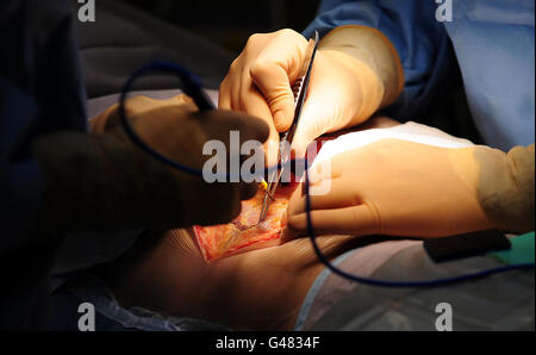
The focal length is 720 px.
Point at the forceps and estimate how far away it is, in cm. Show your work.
Location: (290, 134)
Endpoints: (261, 222), (316, 31)
Apparent size = √((316 - 261)² + (222 - 31)²) = 199 px
Real size ≈ 16.0 cm
Distance from the camera = focal length × real size / apparent size = 720 × 16.0 / 199 = 57.9 cm
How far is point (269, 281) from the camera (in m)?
0.55
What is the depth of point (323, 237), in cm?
54.7
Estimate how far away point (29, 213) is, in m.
0.45
